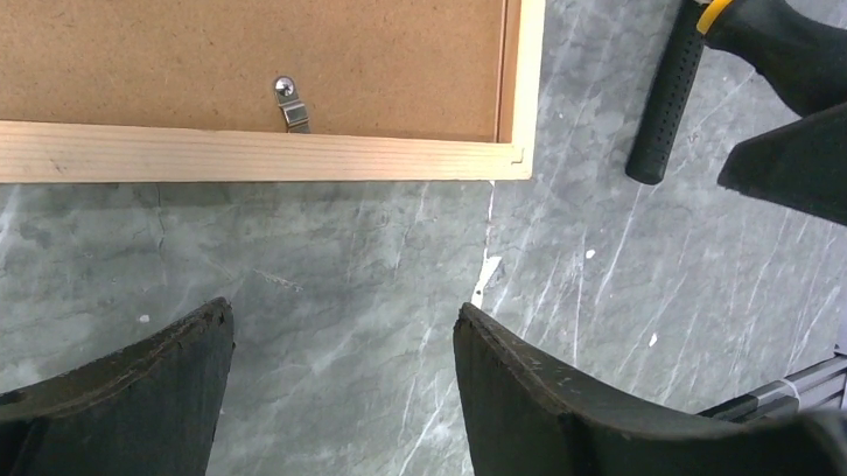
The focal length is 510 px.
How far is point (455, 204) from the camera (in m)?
0.223
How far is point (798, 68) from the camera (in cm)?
14.0
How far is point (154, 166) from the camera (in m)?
0.135
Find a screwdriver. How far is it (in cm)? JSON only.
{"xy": [799, 51], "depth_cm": 14.0}
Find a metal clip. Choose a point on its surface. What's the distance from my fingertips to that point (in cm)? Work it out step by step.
Where the fingertips would meet: pixel (343, 309), depth ≈ 14.9 cm
Metal clip: pixel (294, 110), depth ≈ 16.2 cm
Ahead = object depth - fingertip depth = 16.2 - 14.9 = 1.3 cm
Right of the fingertips ≈ -1.6 cm
Down from the fingertips ≈ -6.3 cm
Distance = sqrt(ahead^2 + right^2 + down^2) = sqrt(1.3^2 + (-1.6)^2 + (-6.3)^2) = 6.6 cm
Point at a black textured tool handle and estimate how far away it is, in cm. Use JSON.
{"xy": [683, 51], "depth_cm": 28.1}
